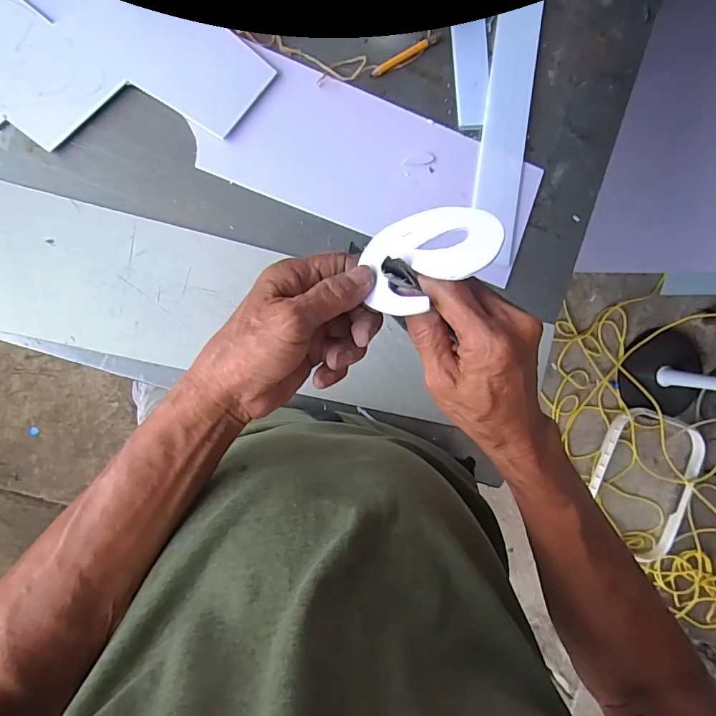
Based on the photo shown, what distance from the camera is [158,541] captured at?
0.277 metres

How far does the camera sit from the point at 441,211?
0.286 m

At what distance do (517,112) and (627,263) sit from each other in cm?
136.1

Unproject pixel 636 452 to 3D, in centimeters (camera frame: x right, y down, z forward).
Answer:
(85.6, 29.1, 140.8)

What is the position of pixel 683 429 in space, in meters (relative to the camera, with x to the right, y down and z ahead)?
(1.016, 0.225, 1.433)

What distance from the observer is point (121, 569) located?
0.266 meters

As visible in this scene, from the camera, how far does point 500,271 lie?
1.708ft

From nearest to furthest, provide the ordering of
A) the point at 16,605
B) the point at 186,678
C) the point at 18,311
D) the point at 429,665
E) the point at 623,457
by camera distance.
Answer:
the point at 186,678 < the point at 429,665 < the point at 16,605 < the point at 18,311 < the point at 623,457

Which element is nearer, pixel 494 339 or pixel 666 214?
pixel 494 339

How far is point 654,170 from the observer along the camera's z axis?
1.464 m

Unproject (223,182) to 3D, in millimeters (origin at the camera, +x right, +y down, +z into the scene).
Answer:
(-138, -179, 470)

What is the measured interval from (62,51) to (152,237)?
0.618 feet

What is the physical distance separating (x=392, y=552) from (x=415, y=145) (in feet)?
1.350

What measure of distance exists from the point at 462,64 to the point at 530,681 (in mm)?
555

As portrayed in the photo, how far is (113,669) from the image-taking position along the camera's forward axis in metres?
0.222

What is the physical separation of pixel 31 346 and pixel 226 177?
25.6cm

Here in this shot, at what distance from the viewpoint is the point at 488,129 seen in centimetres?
50.6

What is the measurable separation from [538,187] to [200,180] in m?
0.368

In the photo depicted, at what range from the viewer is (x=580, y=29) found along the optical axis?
518 mm

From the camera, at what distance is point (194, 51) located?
0.452 meters

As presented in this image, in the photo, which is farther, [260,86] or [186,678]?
[260,86]

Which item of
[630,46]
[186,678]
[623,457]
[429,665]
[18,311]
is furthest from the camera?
[623,457]

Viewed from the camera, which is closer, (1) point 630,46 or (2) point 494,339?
(2) point 494,339
